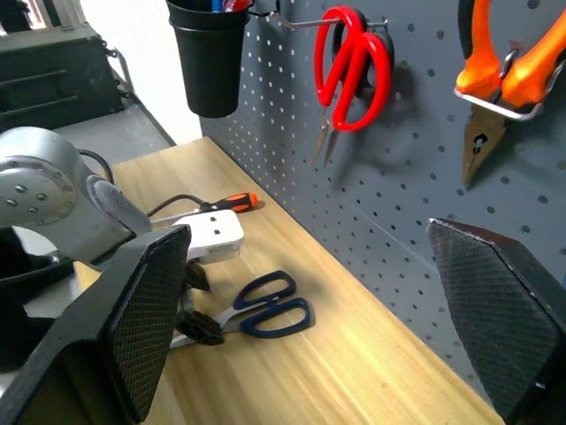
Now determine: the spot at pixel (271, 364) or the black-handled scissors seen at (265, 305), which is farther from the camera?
That would be the black-handled scissors seen at (265, 305).

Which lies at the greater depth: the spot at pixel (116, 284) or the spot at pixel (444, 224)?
Probably the spot at pixel (444, 224).

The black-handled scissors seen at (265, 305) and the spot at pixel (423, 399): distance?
It's about 182mm.

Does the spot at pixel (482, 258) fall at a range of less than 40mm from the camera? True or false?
False.

